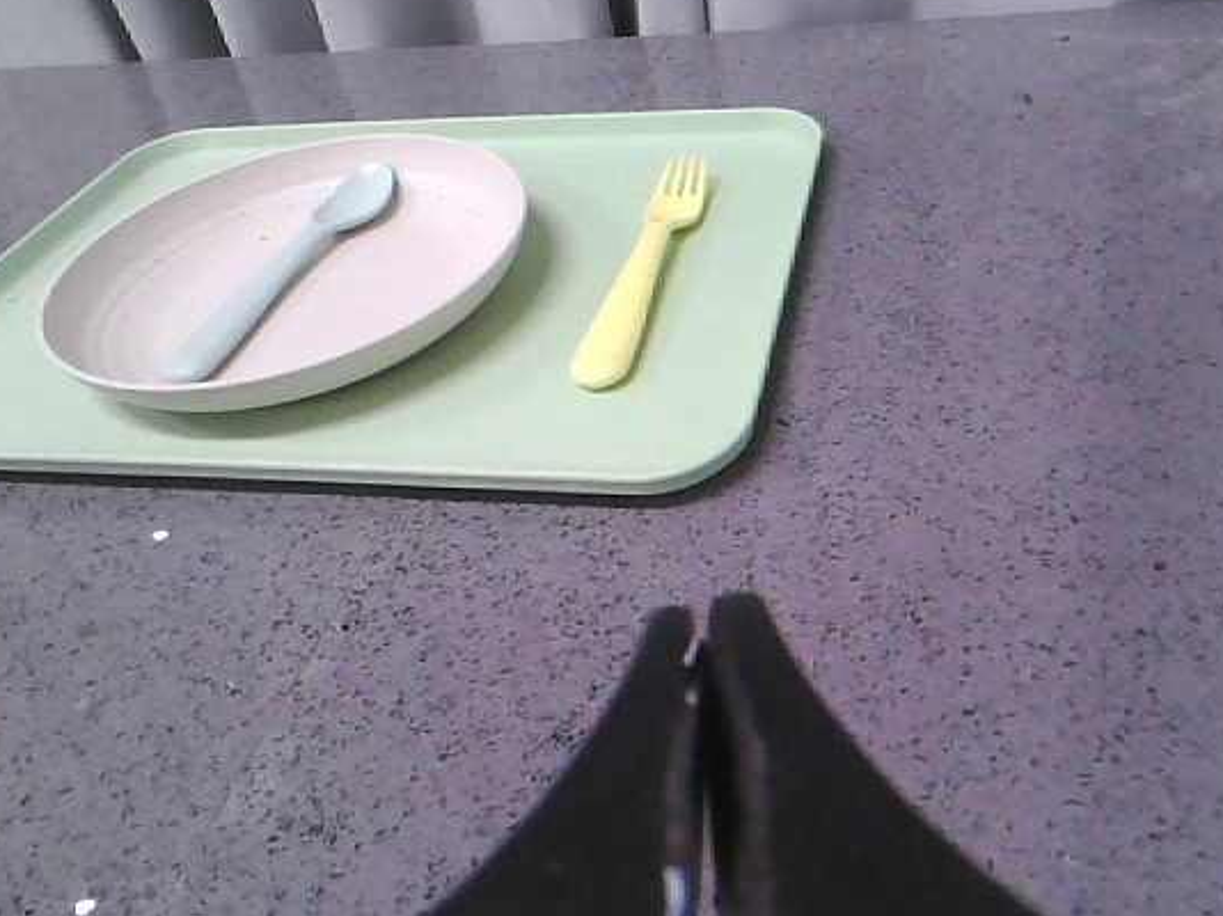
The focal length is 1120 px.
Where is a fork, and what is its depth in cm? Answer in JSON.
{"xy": [603, 358], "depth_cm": 41.0}
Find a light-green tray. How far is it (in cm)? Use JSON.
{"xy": [482, 411], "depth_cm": 40.6}
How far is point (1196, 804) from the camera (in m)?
0.258
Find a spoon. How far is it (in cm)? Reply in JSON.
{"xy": [369, 188], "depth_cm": 52.9}
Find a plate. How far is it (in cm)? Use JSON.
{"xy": [399, 280], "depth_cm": 47.7}
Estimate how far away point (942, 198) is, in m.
0.485
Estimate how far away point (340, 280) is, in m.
0.482
